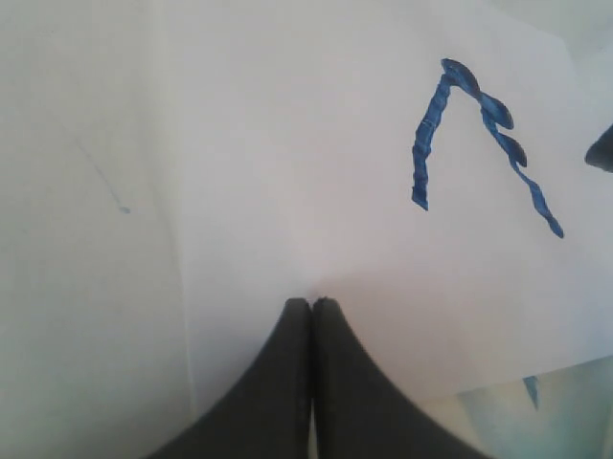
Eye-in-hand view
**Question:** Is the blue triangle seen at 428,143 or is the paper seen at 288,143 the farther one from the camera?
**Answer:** the blue triangle

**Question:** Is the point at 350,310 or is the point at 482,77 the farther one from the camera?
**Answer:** the point at 482,77

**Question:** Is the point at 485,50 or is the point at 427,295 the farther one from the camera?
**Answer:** the point at 485,50

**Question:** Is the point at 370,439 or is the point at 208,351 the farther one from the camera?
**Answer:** the point at 208,351

